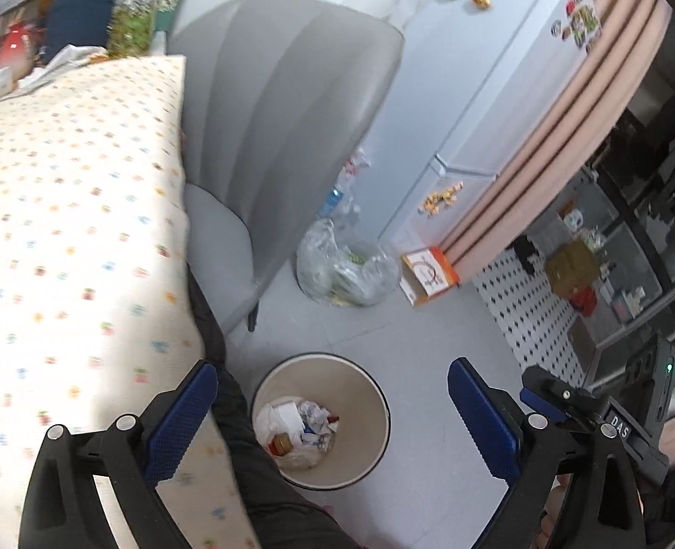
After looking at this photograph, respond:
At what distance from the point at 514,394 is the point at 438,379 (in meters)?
0.531

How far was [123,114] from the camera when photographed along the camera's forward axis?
0.681ft

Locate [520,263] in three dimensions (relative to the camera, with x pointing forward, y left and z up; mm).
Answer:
(1930, -1409, 89)

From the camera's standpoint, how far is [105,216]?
0.473 feet

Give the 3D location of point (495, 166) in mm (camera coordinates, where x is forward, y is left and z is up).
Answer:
(955, -613, 421)

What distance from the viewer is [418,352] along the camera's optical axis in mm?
1101

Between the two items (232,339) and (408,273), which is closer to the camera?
(232,339)

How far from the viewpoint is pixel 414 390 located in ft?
3.259

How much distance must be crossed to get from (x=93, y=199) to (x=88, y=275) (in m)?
0.067

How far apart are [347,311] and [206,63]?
91.1 centimetres

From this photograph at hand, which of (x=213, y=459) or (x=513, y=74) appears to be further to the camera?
(x=513, y=74)

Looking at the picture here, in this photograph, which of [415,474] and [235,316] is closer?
[235,316]

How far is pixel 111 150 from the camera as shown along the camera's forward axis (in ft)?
0.578

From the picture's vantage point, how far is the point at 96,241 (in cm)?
13.3

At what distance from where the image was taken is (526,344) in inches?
56.05

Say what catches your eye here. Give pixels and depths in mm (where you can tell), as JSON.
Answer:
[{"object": "grey chair", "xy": [283, 134], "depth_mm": 438}, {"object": "small jar", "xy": [284, 443], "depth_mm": 569}, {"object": "dotted cloth", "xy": [62, 242]}, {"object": "round beige trash bin", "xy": [369, 403], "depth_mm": 511}]

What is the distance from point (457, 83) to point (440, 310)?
95.8cm

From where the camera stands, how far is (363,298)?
0.987 metres
